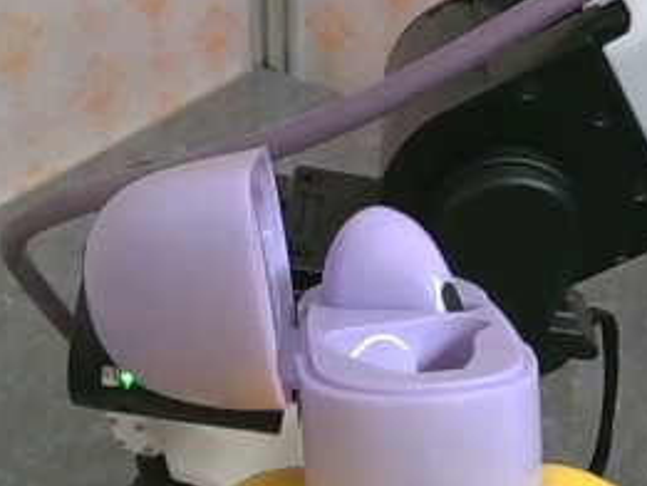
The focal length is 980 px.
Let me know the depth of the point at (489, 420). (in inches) 3.0 in
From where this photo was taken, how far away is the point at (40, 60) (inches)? 29.0 in
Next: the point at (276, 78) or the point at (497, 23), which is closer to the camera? the point at (497, 23)
